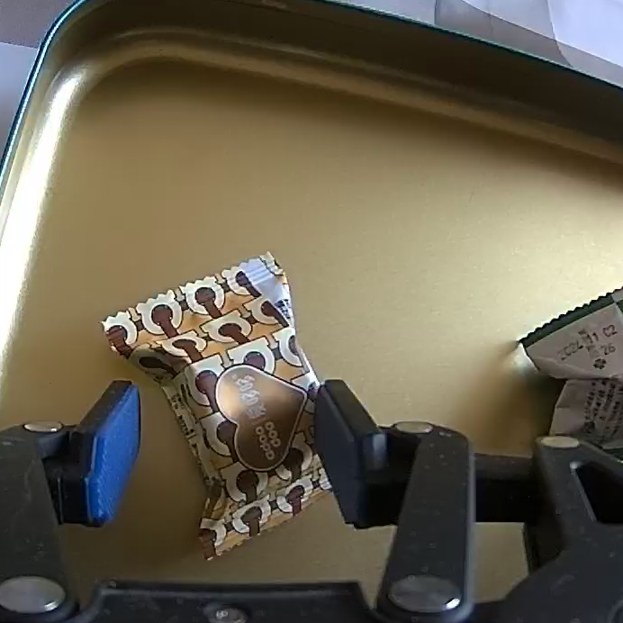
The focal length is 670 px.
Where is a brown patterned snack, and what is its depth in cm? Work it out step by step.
Location: (216, 338)
Edge pixels: (185, 284), (291, 516)
Apparent span = √((291 − 185)² + (516 − 284)²) = 255 px
Physical span ≈ 6.4 cm
Distance from the camera = focal length × physical span / apparent span = 670 × 6.4 / 255 = 16.8 cm
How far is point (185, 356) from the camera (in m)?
0.16
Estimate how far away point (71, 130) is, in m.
0.20
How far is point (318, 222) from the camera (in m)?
0.20
